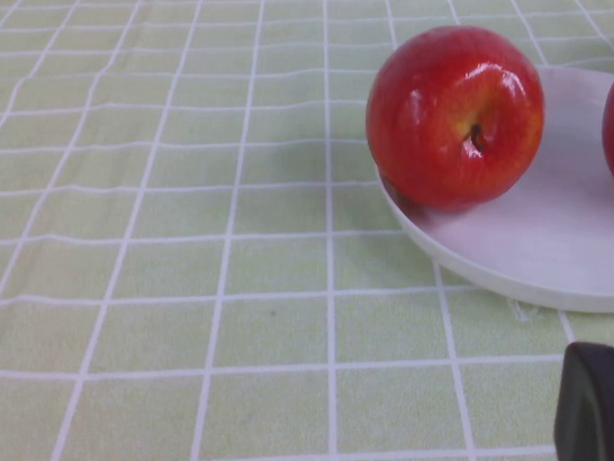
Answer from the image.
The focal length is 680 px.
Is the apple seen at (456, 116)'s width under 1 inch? no
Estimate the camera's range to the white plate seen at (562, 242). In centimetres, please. It's 31.4 centimetres away.
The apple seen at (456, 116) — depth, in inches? Maybe 11.1 inches.
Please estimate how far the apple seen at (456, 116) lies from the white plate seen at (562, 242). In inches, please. About 3.2 inches.
